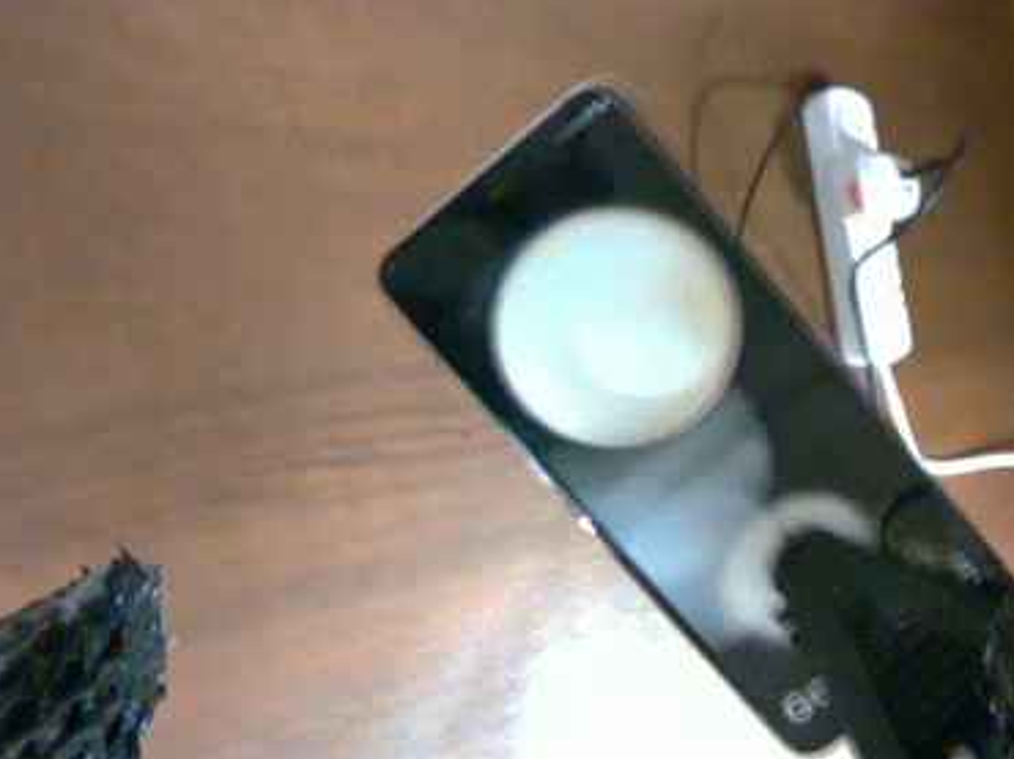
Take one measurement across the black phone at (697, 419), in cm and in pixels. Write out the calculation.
Real span ~ 6.8 cm
Opposite edges: (583, 517), (806, 327)
Span in the image = sqrt((806 - 583)**2 + (517 - 327)**2) = 293 px
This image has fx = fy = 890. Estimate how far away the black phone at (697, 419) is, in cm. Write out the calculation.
Distance = focal length * real span / span in the image = 890 * 6.8 / 293 = 20.7 cm
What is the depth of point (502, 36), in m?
0.507
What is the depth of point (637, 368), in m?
0.202
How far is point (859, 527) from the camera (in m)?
0.210
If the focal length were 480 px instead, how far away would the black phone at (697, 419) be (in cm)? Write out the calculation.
Distance = focal length * real span / span in the image = 480 * 6.8 / 293 = 11.1 cm
